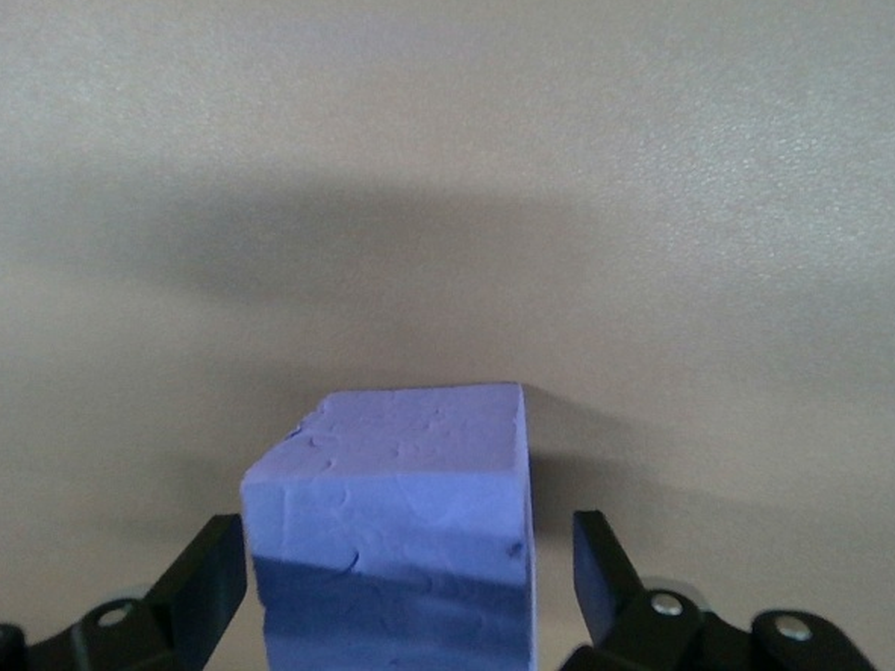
**What's the planar correction from the current tool axis to the purple block? Reply in plain English.**
Jog 0.2 centimeters to the left and 2.3 centimeters up.

